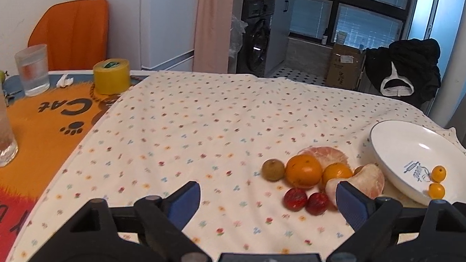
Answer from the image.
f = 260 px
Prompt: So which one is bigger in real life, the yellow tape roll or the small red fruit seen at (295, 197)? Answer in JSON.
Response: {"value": "yellow tape roll"}

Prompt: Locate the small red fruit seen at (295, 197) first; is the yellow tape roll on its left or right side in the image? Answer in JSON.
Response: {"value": "left"}

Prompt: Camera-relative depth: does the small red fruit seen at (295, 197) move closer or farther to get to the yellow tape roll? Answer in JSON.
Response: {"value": "farther"}

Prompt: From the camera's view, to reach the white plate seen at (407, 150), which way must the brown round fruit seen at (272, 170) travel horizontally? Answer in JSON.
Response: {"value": "right"}

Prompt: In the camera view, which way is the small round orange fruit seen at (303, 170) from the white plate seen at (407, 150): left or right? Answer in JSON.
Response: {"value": "left"}

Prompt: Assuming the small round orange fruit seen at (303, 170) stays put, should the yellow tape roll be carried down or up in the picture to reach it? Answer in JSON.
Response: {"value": "down"}

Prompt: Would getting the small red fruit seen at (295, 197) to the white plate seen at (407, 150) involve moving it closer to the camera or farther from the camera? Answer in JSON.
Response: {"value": "farther"}

